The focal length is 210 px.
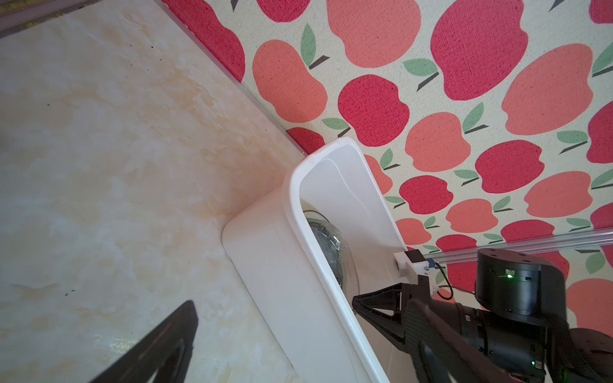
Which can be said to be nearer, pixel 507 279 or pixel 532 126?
pixel 507 279

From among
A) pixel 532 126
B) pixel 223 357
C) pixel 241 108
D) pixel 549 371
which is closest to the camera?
pixel 549 371

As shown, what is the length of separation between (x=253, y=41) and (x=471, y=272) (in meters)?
1.005

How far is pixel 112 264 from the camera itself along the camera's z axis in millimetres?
227

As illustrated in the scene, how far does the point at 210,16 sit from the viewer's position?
41.0 centimetres

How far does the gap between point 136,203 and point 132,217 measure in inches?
0.67

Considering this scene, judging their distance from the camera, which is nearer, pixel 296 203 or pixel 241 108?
pixel 296 203

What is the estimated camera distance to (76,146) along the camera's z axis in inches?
9.25

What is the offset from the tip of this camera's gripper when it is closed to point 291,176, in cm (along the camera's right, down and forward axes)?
(-1.1, -6.0, 11.5)

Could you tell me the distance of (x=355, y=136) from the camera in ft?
1.829

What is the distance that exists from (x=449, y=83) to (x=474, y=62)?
0.154 feet

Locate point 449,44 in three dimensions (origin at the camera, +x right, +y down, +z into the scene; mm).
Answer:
(269, -244, 390)

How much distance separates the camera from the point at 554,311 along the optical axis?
0.640 feet

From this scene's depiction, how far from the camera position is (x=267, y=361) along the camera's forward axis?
0.319 m

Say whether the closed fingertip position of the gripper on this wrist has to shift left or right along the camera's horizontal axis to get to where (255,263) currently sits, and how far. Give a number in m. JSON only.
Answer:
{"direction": "left", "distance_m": 0.063}

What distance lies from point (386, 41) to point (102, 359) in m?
0.569

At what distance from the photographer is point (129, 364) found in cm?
6.2

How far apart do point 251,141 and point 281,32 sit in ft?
0.666

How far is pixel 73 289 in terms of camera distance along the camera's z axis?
0.662ft

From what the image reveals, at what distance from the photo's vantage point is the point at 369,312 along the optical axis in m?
0.286

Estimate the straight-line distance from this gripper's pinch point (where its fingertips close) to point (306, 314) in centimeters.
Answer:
19.3

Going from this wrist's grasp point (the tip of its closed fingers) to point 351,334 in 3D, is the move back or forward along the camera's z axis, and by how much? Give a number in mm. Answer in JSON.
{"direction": "forward", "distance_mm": 121}

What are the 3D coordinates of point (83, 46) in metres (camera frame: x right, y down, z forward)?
(-0.275, -0.166, 0.268)

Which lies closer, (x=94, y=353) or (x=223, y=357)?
(x=94, y=353)

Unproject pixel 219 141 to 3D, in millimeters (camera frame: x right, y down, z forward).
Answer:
(-147, -76, 379)

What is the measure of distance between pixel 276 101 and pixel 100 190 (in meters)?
0.378

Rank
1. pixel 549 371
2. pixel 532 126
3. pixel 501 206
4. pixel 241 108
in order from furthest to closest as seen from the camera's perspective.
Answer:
pixel 501 206
pixel 532 126
pixel 241 108
pixel 549 371
